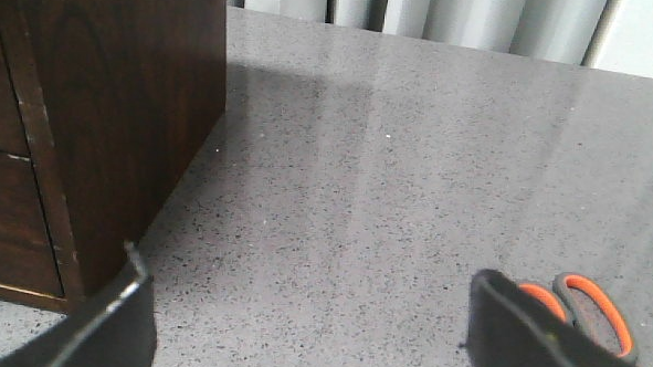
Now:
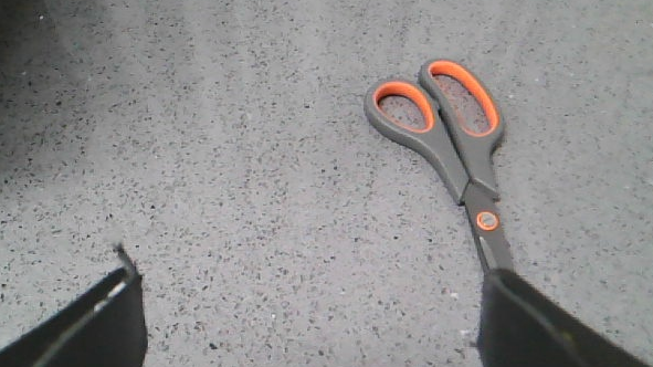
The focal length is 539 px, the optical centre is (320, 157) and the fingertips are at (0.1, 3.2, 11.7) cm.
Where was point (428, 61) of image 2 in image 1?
[562, 272]
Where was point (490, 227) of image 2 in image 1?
out of view
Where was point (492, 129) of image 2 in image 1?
[625, 354]
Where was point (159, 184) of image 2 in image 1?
[310, 326]
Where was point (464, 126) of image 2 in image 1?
[597, 342]
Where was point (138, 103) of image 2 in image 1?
[300, 250]
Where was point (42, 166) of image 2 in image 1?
[217, 286]
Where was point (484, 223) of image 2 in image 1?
out of view
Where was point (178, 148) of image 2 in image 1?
[329, 298]
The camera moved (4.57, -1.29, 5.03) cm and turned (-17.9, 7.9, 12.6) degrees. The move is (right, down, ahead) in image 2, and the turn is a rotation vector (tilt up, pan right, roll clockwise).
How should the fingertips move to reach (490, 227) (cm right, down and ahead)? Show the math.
Match in image 1: out of view, so can't triangulate
Depth ≈ 27.9 cm
Right of the camera = (x − centre x) × depth ÷ focal length = (490 − 320) × 27.9 ÷ 539 = 8.8 cm
Down from the camera = (y − centre y) × depth ÷ focal length = (227 − 157) × 27.9 ÷ 539 = 3.6 cm
Offset = (right, down, depth) − fingertips = (8.8, 3.6, 27.9) − (0.1, 3.2, 11.7) = (8.7, 0.4, 16.2) cm
Is that point where the fingertips would close? no
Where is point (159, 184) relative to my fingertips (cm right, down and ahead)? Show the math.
Match in image 1: (310, 326)
Lens distortion: small
Without the rotation = (310, 326) rotated by (17.9, -7.9, -12.6) degrees = (255, 160)
Disparity in x = 255 − 159 = 96 px
Pixels from centre = 255 − 320 = -65 px
Depth = (focal length × move right − pixels from centre × move ahead) ÷ disparity = (539 × 4.57 − (-65) × 5.03) ÷ 96 = (2463.23 − (-326.95)) ÷ 96 = 2790.18 ÷ 96 = 29.1 cm
Right of the camera = (x − centre x) × depth ÷ focal length = (159 − 320) × 29.1 ÷ 539 = -8.7 cm
Down from the camera = (y − centre y) × depth ÷ focal length = (184 − 157) × 29.1 ÷ 539 = 1.5 cm
Offset = (right, down, depth) − fingertips = (-8.7, 1.5, 29.1) − (0.1, 3.2, 11.7) = (-8.8, -1.7, 17.4) cm
Is that point where the fingertips would close? no
